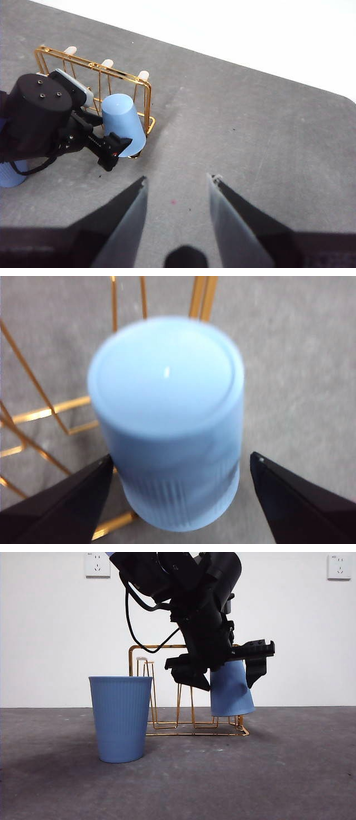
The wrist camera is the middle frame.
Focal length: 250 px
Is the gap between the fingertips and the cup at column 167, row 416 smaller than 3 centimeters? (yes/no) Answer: No
